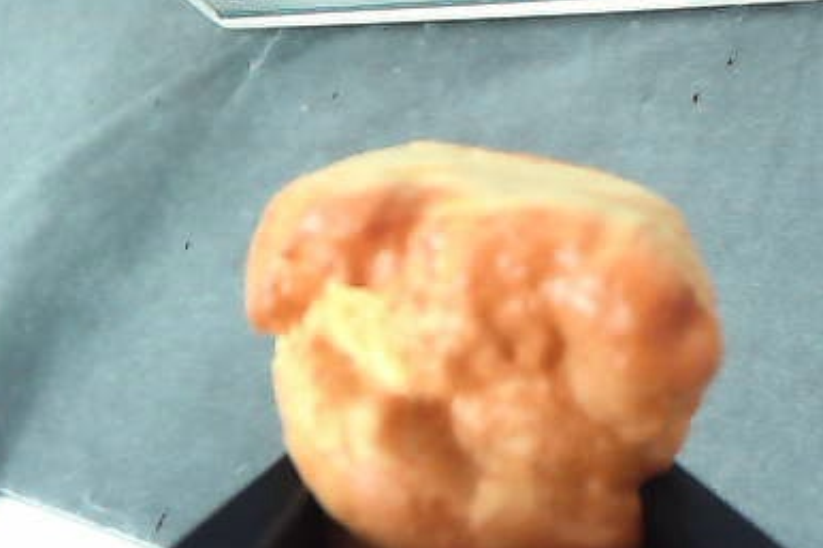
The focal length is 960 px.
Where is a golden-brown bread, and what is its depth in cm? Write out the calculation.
Location: (491, 318)
Endpoints: (248, 268), (674, 450)
Size in pixels = √((674 − 248)² + (450 − 268)²) = 463 px
True size ≈ 4.6 cm
Distance = focal length × true size / size in pixels = 960 × 4.6 / 463 = 9.5 cm
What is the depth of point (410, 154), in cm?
10.8
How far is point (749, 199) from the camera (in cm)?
40.4
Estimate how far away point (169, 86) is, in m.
0.632
